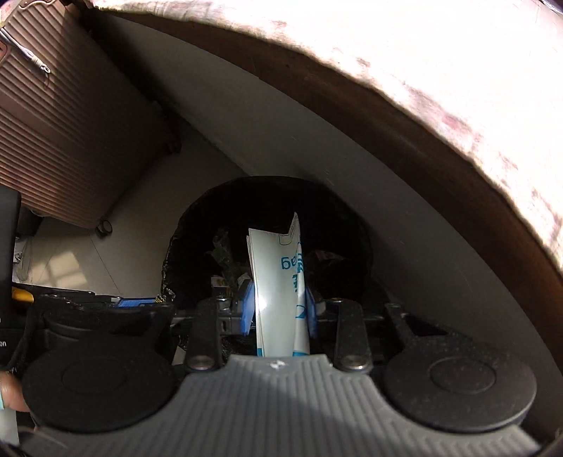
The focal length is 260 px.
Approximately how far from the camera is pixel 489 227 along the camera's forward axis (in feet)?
0.27

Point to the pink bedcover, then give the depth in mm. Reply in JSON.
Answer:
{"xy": [457, 70], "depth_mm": 78}

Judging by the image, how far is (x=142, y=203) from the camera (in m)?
0.85

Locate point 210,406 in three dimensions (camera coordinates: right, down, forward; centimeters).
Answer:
(-1.3, 3.6, 4.2)

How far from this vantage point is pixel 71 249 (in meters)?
0.88

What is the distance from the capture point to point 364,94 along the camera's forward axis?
0.09 metres

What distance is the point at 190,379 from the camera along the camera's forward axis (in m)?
0.05

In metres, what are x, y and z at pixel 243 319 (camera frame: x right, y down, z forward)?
(-0.013, 0.037, 0.096)

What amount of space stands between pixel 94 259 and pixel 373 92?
108.2 centimetres

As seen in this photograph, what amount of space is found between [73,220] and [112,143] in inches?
11.97

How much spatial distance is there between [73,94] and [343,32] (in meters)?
0.66

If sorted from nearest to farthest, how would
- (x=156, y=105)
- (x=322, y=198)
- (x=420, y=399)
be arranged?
1. (x=420, y=399)
2. (x=322, y=198)
3. (x=156, y=105)

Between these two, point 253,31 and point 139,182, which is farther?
point 139,182

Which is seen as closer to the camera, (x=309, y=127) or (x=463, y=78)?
(x=463, y=78)

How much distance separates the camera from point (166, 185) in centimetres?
84.7

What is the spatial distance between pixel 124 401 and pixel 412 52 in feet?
0.49

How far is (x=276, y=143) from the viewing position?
1.164 ft

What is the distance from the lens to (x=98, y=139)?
0.59 metres
